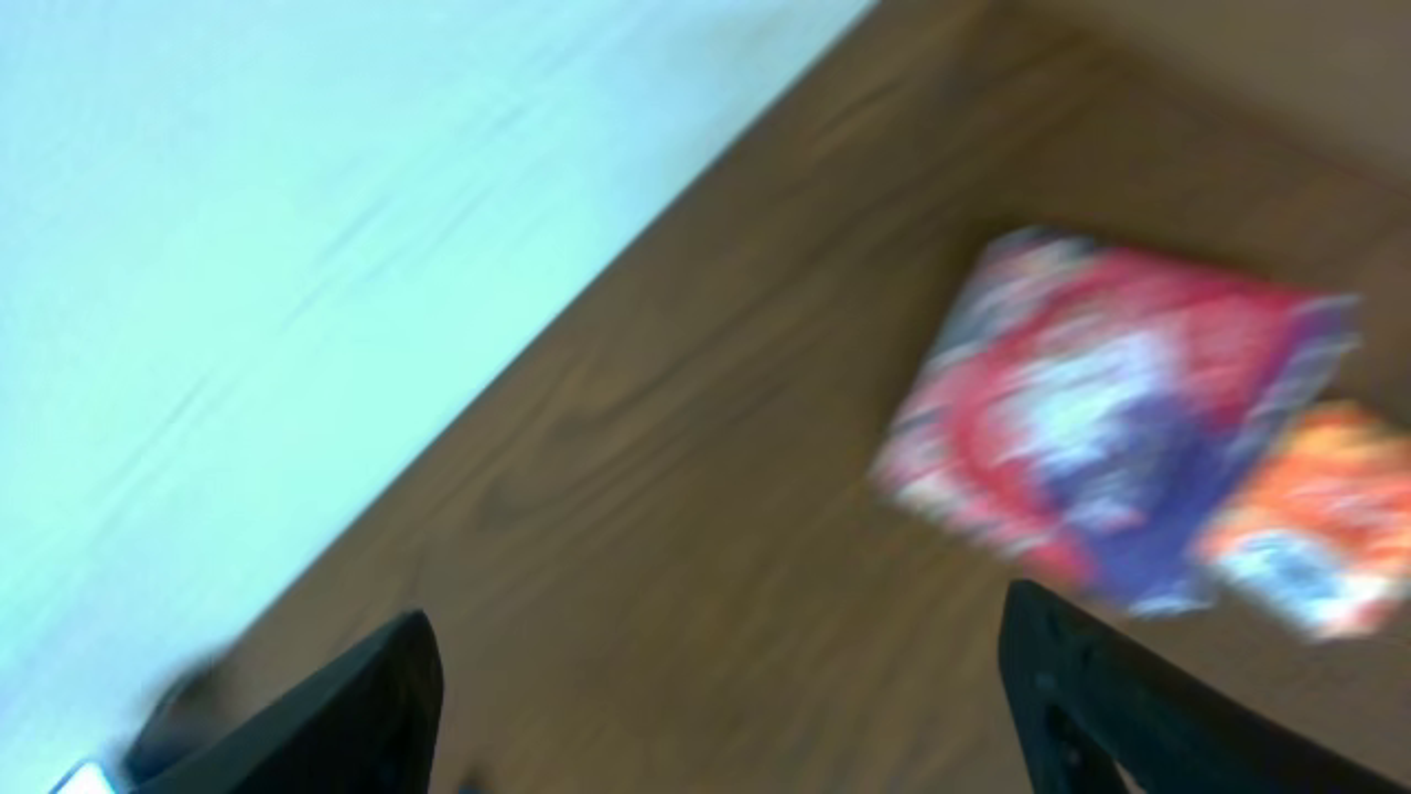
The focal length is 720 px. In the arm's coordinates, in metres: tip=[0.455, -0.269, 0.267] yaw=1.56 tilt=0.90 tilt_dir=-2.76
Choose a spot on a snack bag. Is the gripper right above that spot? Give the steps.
Snack bag: at (1125, 365)
Going straight down, the gripper lands at: (961, 674)
Offset right in the picture ≈ 0.084 m
Offset up in the picture ≈ 0.114 m
Picture right, in the arm's axes = (cos(yaw), sin(yaw)) = (cos(1.56), sin(1.56)) = (0.011, 1.000)
Picture up, in the arm's axes = (-sin(yaw), cos(yaw)) = (-1.000, 0.011)
Move = offset right * picture right + offset up * picture up = 0.084 * (0.011, 1.000) + 0.114 * (-1.000, 0.011) = (-0.113, 0.085) m
Target = tip + move = (0.455, -0.269) + (-0.113, 0.085) = (0.342, -0.184) m
Distance to move = sqrt((-0.113)^2 + 0.085^2) = 0.141 m
Lined up (within 0.02 m)? 0.141 >= 0.02, so no
